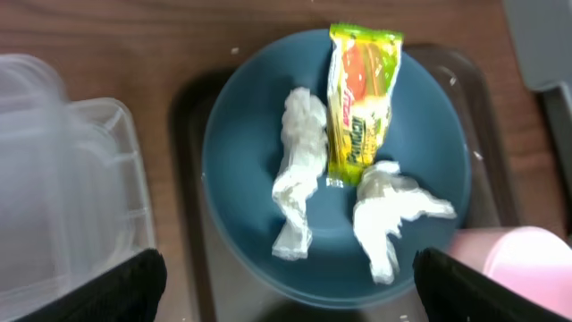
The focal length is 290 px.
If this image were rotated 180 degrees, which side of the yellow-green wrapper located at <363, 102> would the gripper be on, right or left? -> right
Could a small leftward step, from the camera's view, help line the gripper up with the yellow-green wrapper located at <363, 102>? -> no
